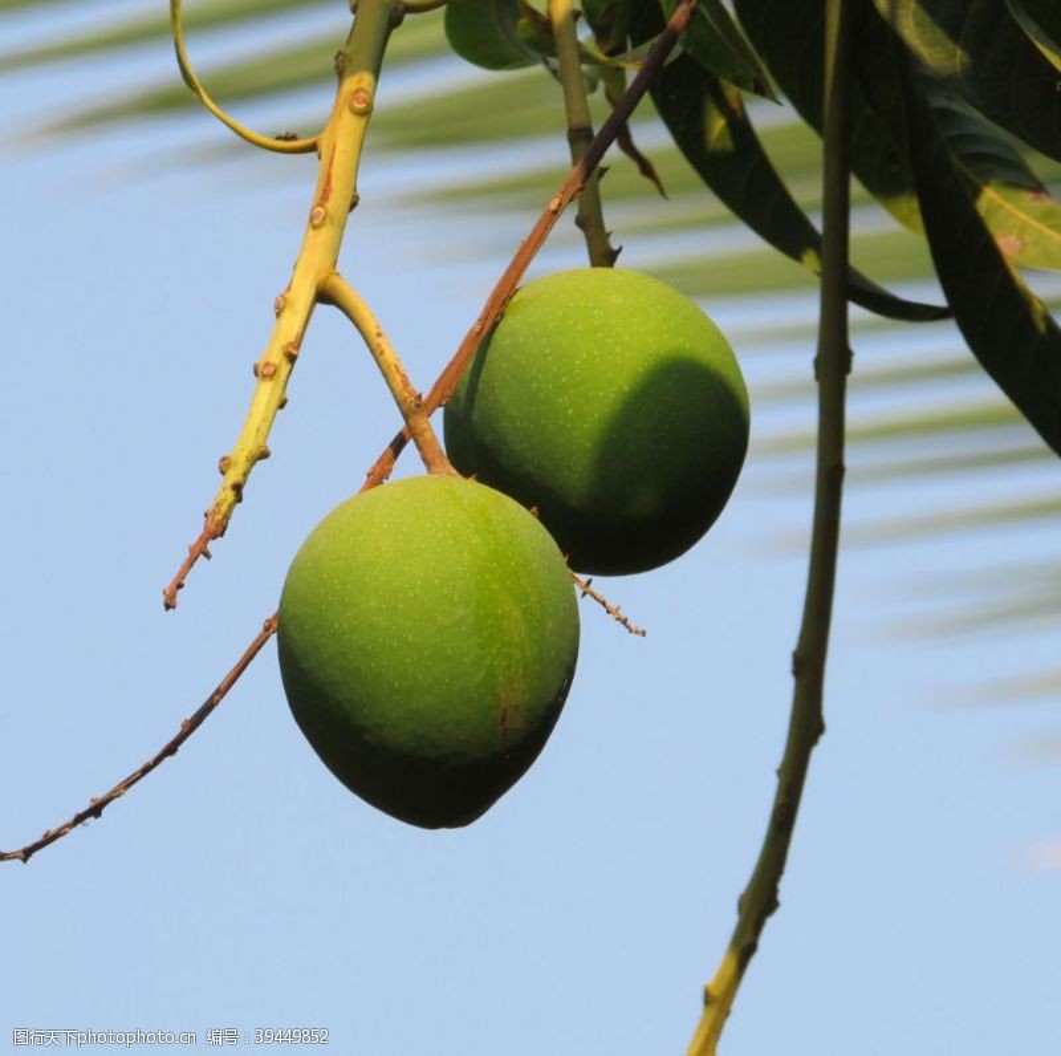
**Question:** I want the one farther from the camera, the brown branch seen at (190, 563) or the leaf seen at (751, 175).
**Answer:** The leaf

**Question:** depth of the green mango seen at (429, 646)
Roughly is fine.
**Answer:** 33 inches

**Question:** Please work out how wide the green mango seen at (429, 646) is. Roughly is fine.
**Answer:** 3 inches

